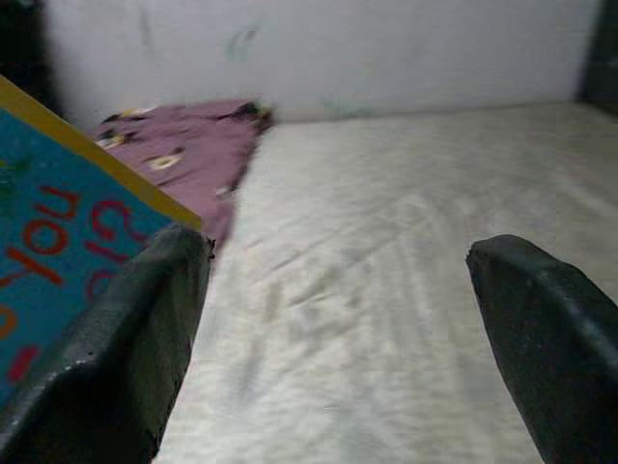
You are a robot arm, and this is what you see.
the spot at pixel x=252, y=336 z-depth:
59.6 cm.
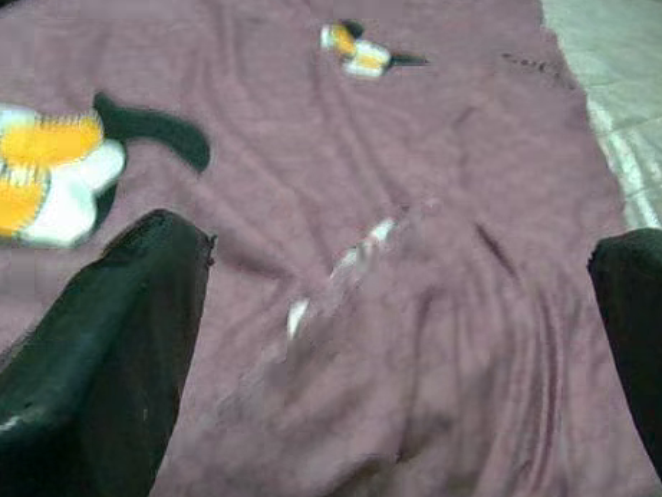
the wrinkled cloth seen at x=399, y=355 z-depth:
25.3 cm.
